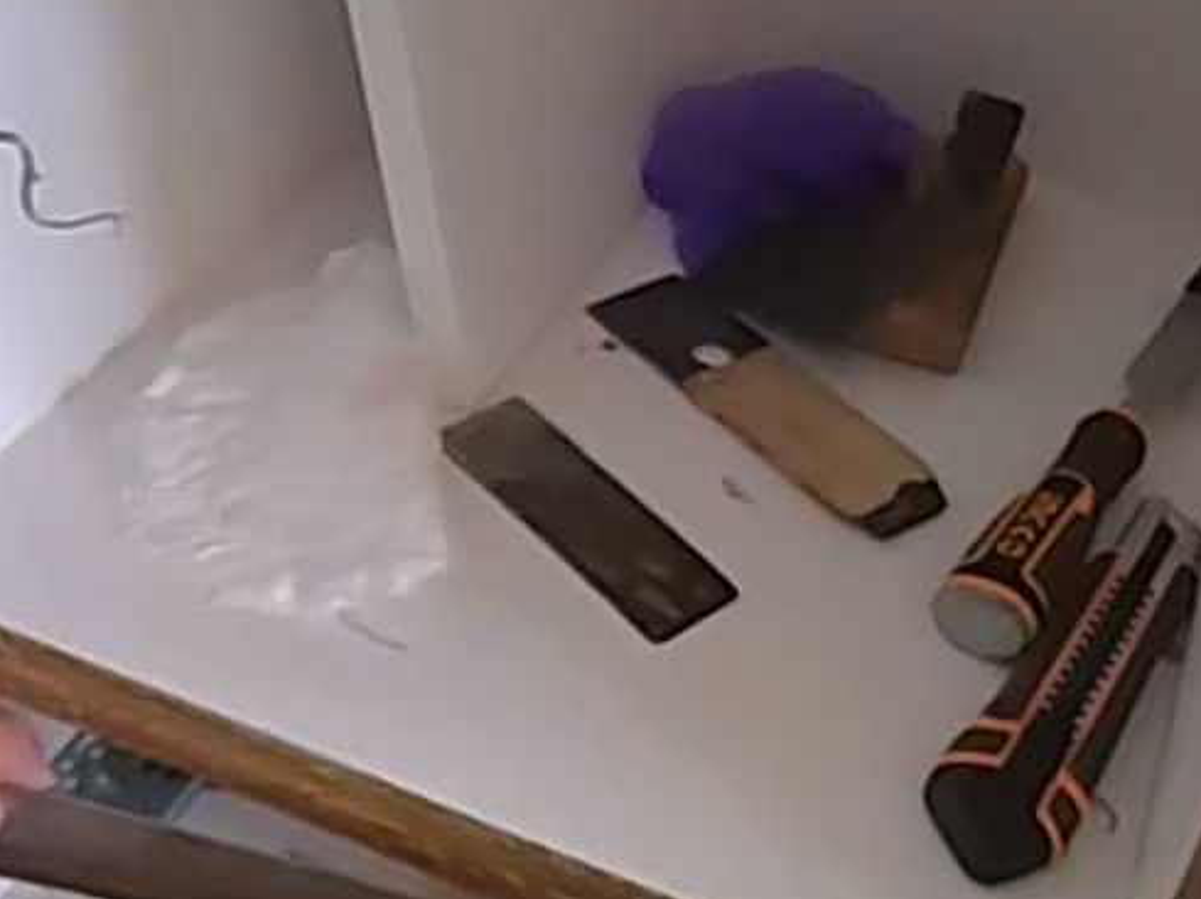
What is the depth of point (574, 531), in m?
0.615
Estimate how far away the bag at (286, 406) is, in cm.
61.2
